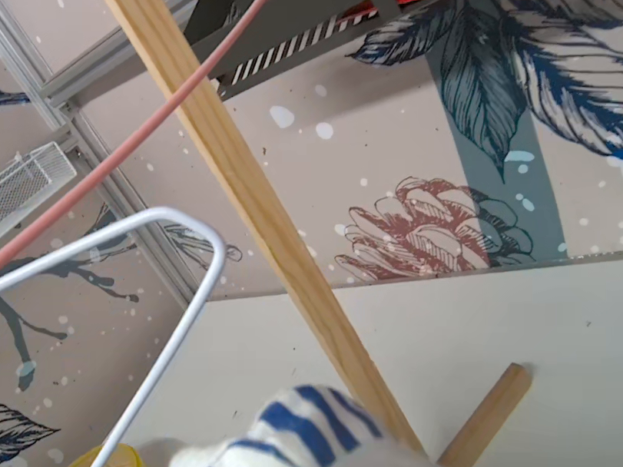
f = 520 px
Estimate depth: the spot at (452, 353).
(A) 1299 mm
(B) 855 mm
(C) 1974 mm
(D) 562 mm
(D) 562 mm
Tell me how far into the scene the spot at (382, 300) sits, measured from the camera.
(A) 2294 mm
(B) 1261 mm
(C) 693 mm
(C) 693 mm
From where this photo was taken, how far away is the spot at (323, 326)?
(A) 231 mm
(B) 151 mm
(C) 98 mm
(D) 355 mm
(D) 355 mm
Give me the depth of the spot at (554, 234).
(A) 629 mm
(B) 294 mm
(A) 629 mm
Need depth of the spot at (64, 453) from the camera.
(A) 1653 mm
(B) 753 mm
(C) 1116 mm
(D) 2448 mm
(B) 753 mm
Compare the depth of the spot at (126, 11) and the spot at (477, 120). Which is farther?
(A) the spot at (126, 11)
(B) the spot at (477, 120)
(B) the spot at (477, 120)
